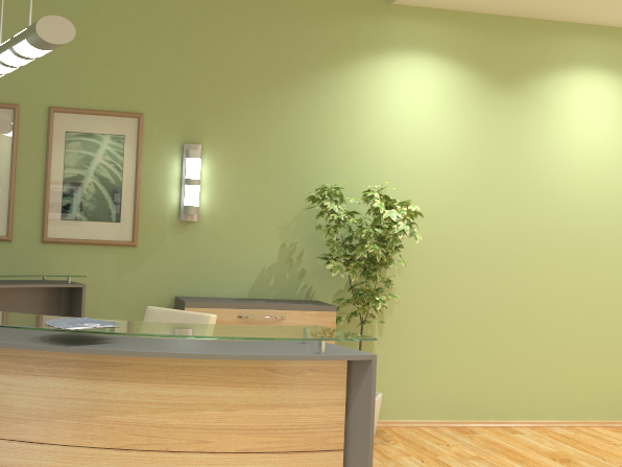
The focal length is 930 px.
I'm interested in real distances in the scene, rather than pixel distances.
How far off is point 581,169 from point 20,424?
5860 mm

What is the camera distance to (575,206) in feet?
26.0

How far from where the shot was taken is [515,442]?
23.6 feet

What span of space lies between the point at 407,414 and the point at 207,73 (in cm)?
310

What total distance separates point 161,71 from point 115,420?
4147 mm

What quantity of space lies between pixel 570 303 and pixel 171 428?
5385 millimetres

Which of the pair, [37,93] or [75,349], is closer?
[75,349]

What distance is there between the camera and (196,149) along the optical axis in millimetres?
6810

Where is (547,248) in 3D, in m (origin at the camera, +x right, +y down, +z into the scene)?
(1.94, 0.11, 7.83)

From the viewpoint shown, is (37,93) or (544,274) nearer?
(37,93)

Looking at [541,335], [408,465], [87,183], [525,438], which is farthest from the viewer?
[541,335]

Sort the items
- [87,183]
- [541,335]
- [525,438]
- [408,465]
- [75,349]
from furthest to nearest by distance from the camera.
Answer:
[541,335], [525,438], [87,183], [408,465], [75,349]

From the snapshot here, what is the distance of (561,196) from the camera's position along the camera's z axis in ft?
25.8

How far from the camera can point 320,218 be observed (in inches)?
286

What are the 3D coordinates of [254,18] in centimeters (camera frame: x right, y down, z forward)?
(-44, -166, 707)

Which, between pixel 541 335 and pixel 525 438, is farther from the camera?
pixel 541 335

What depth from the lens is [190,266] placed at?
274 inches

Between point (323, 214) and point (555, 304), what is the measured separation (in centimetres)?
229

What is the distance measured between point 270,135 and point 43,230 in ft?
6.13

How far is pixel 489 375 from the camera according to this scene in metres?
7.70

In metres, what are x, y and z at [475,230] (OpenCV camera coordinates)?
(1.32, -0.03, 7.64)

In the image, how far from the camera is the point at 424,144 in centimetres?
750

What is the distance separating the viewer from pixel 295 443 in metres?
3.32
